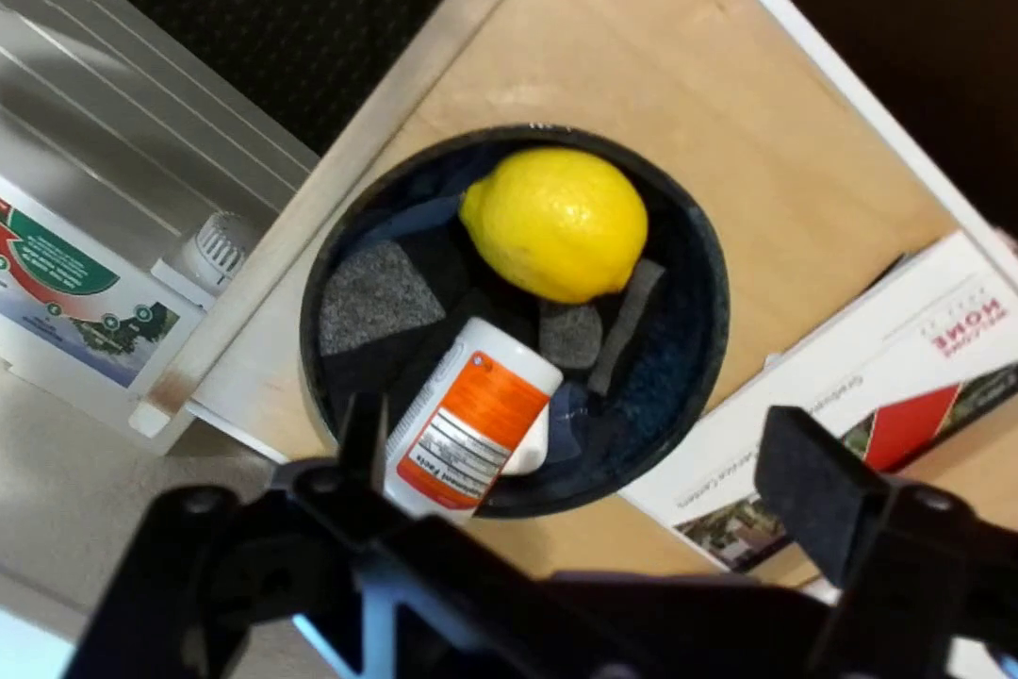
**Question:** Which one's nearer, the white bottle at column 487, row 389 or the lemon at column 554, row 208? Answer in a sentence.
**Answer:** Pretty sure it's the lemon.

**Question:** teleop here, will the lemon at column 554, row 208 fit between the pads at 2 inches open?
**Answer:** no

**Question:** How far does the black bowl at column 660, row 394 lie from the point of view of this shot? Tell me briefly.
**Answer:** Approximately 13.4 inches.

